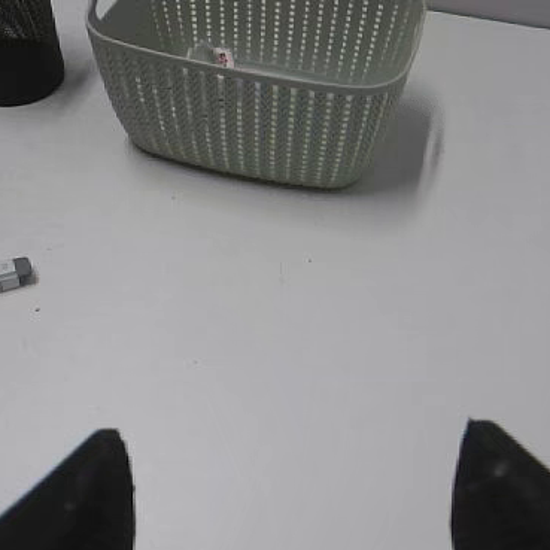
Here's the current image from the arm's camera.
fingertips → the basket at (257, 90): 36 cm
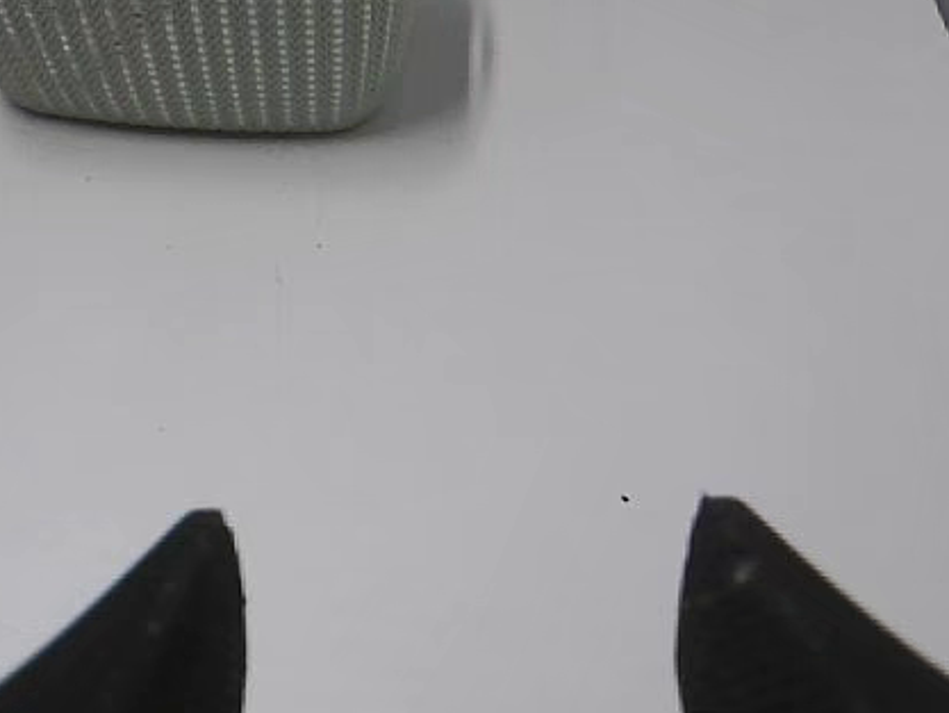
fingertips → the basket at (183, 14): 36 cm
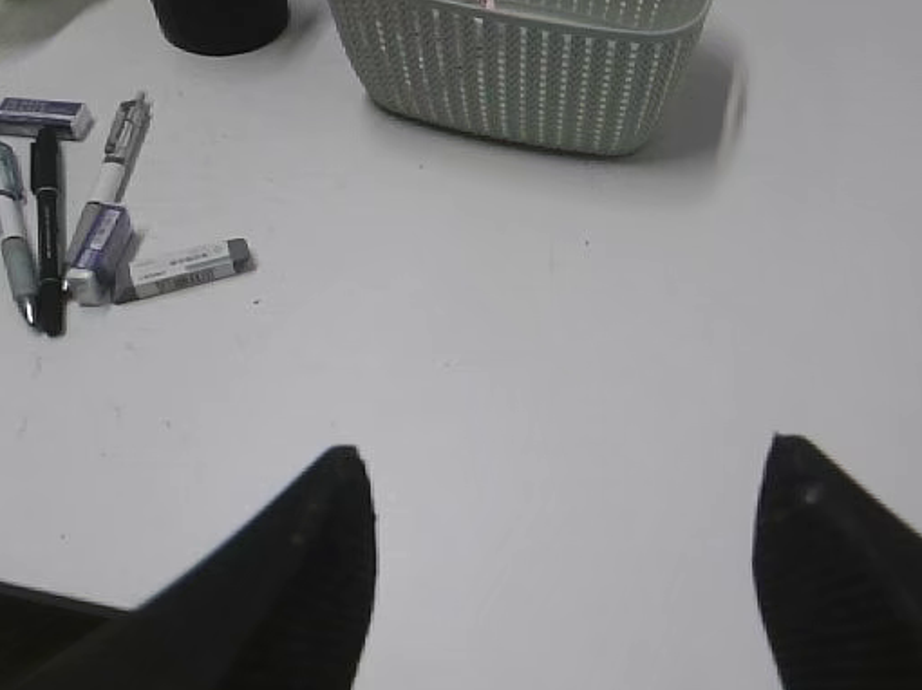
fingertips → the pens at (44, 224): 42 cm
